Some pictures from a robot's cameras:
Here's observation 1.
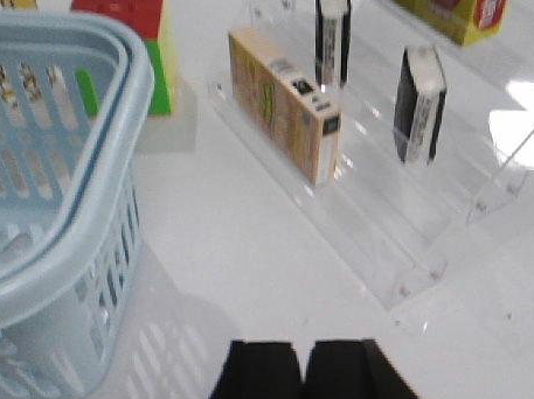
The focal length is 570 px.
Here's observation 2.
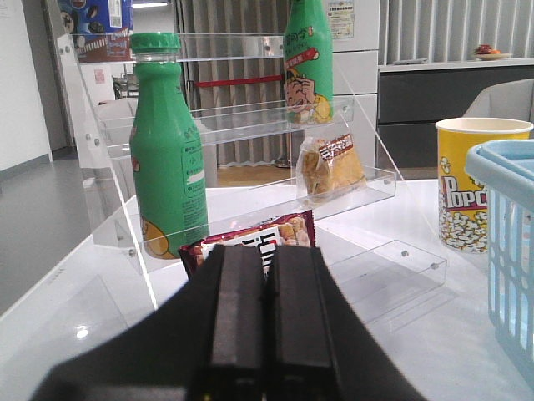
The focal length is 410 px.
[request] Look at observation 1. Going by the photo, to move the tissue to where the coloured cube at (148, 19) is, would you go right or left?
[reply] Left
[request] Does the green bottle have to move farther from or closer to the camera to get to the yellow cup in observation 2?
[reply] Farther
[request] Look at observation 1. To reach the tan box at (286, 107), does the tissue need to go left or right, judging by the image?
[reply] Left
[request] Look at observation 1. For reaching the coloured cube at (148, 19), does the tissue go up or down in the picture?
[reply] Up
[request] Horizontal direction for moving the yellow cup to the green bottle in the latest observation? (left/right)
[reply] Left
